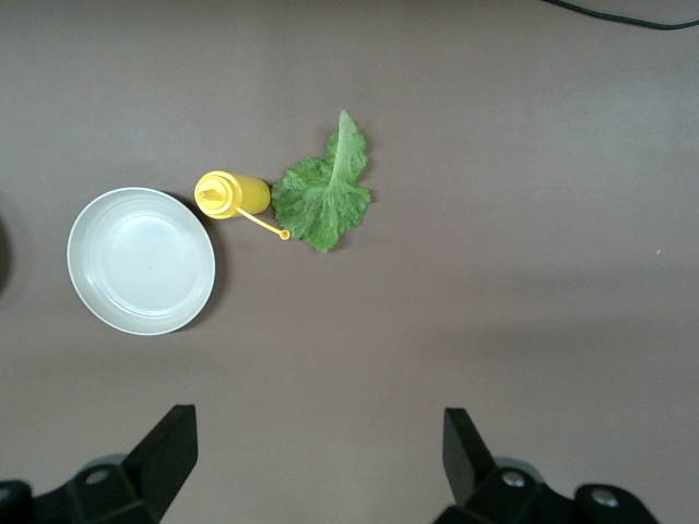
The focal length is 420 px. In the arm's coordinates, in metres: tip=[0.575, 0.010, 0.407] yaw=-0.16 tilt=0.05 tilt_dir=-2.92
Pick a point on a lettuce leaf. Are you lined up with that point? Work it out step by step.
Lettuce leaf: pixel (319, 199)
Where the gripper would land: (355, 267)
Gap right in the image ≈ -0.045 m
Gap up in the image ≈ 0.091 m
Image right, in the arm's axes = (cos(yaw), sin(yaw)) = (cos(-0.16), sin(-0.16)) = (0.987, -0.159)
Image up, in the arm's axes = (-sin(yaw), cos(yaw)) = (0.159, 0.987)
Move = gap right × image right + gap up × image up = -0.045 × (0.987, -0.159) + 0.091 × (0.159, 0.987) = (-0.030, 0.097) m
Goal = tip + move = (0.575, 0.010) + (-0.030, 0.097) = (0.545, 0.107) m
Distance to move = √((-0.030)² + 0.097²) = 0.102 m
Lined up (within 0.02 m)? 0.102 ≥ 0.02, so no
